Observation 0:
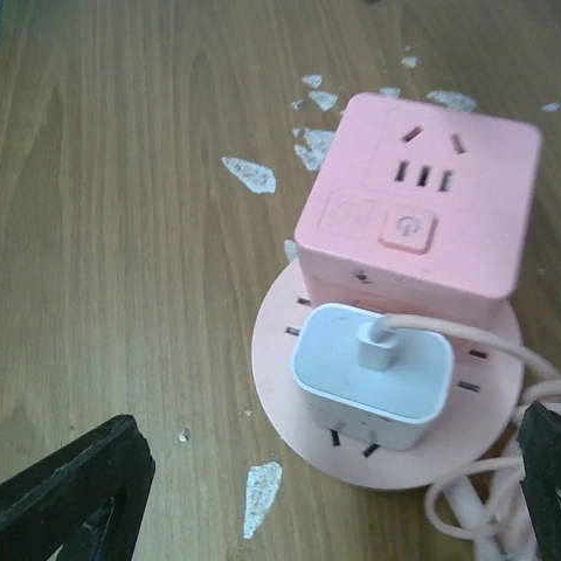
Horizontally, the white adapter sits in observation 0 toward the right.
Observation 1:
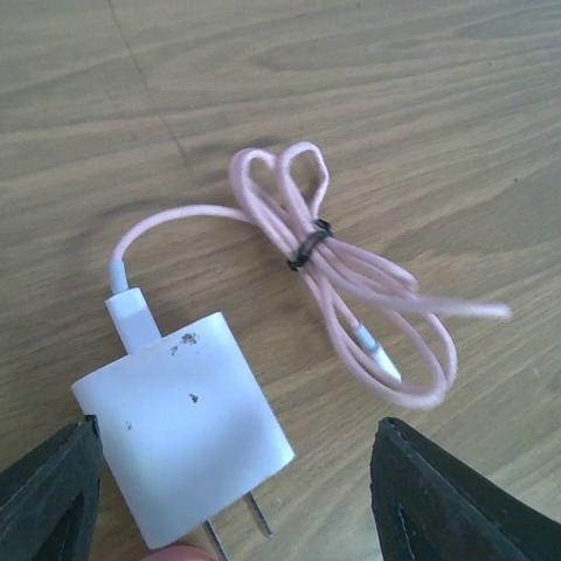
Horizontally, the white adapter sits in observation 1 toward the left.
